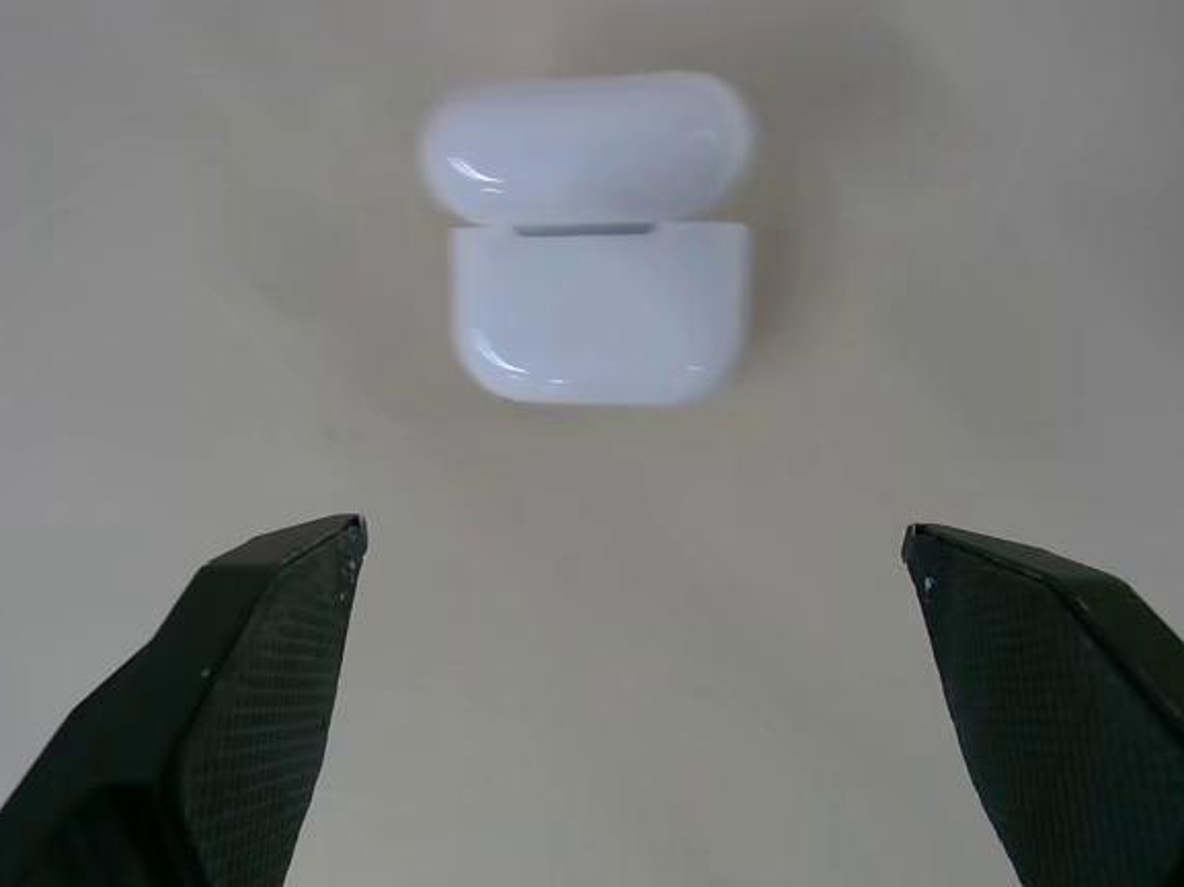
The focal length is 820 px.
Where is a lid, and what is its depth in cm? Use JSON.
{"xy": [622, 148], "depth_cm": 11.1}
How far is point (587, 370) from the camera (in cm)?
12.7
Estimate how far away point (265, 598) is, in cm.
7.1
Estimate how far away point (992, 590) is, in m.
0.083
